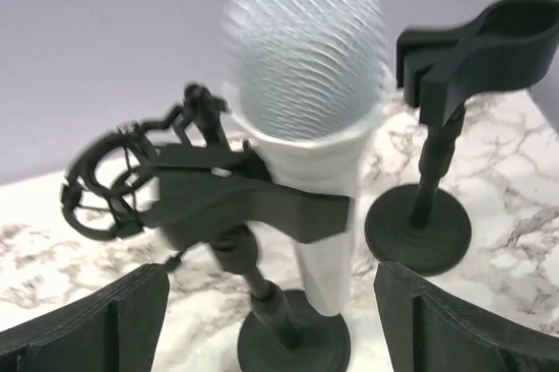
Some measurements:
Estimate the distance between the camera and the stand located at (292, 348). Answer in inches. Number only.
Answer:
14.7
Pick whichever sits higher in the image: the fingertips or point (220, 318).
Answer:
the fingertips
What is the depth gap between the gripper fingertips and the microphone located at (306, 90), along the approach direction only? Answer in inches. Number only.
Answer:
1.1
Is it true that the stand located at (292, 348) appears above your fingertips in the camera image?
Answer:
no
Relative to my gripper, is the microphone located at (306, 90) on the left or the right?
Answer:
right
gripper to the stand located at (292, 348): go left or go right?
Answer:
right
